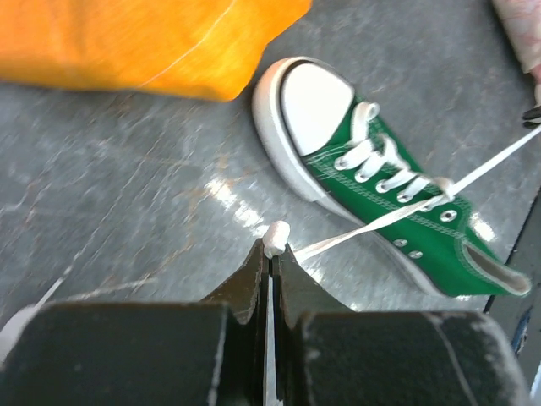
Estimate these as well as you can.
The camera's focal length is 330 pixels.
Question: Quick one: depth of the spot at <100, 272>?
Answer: 19.8 cm

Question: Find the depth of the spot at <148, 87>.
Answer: 18.6 cm

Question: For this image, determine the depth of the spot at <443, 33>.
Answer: 34.7 cm

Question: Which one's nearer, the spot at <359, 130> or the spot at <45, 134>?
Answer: the spot at <45, 134>

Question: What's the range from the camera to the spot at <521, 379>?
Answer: 3.0 cm

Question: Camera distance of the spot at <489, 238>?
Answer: 36.5 cm

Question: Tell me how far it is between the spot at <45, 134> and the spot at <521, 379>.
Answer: 22.9 cm

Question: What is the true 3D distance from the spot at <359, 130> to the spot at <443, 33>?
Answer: 21.3 cm

